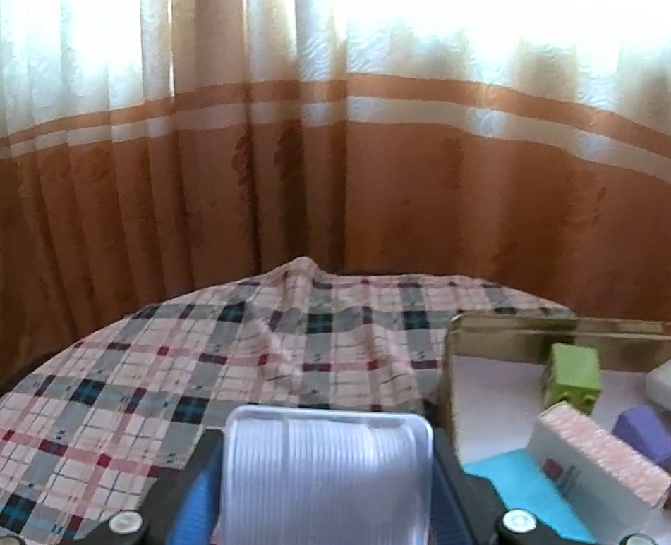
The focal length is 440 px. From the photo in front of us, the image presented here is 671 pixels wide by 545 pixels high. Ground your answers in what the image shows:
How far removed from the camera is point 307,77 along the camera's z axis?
21.83 inches

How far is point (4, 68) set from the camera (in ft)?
2.59

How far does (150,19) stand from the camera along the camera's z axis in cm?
57.6

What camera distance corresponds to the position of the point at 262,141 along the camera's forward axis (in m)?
0.62

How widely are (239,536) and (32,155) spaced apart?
112.8 cm

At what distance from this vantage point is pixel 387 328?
33.7 centimetres

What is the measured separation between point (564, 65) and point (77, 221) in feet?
3.24

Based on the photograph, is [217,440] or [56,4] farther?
[56,4]

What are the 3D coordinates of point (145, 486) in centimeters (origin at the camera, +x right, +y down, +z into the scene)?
(-10.5, 11.6, 20.0)

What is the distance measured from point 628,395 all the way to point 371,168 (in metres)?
0.42

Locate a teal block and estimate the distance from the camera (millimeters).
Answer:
[533,497], 152 millimeters

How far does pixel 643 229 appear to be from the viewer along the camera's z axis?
470mm

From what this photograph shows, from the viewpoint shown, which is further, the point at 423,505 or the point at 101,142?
the point at 101,142

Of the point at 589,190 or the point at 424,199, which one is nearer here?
the point at 589,190

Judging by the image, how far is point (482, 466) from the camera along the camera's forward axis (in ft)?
0.56

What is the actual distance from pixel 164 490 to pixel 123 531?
0.051 ft

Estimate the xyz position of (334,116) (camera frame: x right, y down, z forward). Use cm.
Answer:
(0.0, -21.4, 56.3)

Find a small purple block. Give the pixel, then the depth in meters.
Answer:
(649, 437), 0.165 meters

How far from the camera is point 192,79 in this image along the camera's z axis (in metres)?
0.59

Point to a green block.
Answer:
(575,377)
